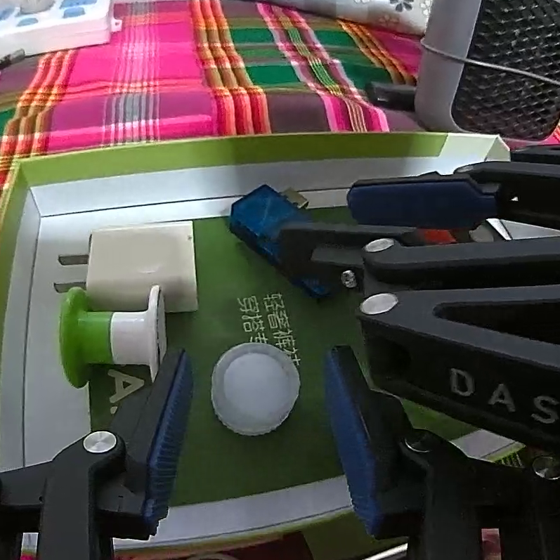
If the white charger were packed so it is in the same image column as the white round cap located at (x=256, y=388), would that mean pushing it right?
1: yes 2: no
1: yes

In image coordinates where x increases rightward, what sign, positive or negative, does the horizontal displacement from the white round cap located at (x=256, y=388) to the green-and-white spool have?
1: negative 2: positive
1: negative

Which direction, right or left, would you tug the green-and-white spool to get it nearer the middle of the image?
1: left 2: right
2: right

Which way, right or left, should the white charger be pushed, as seen from the camera, to bring it to the middle of the picture?
1: left 2: right
2: right

